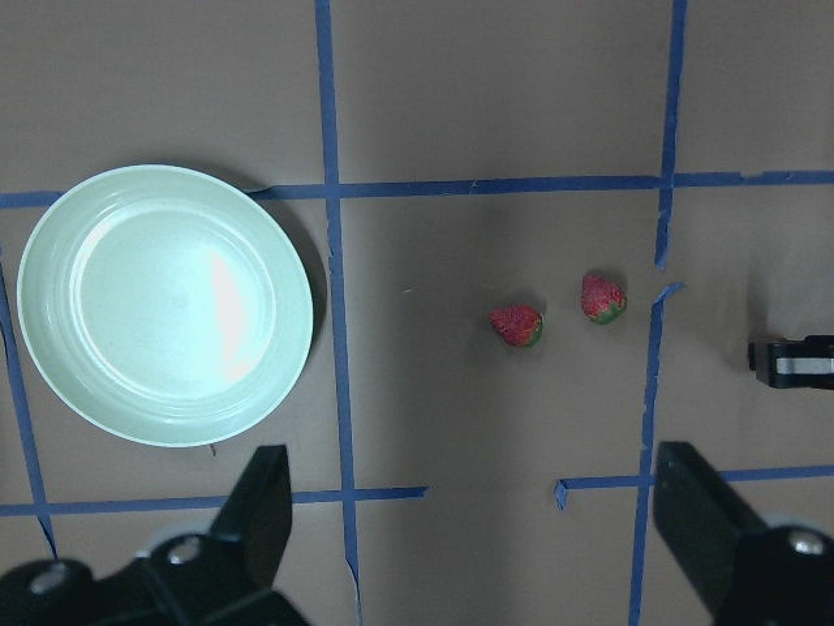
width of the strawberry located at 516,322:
0.032 meters.
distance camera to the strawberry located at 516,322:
0.429 meters.
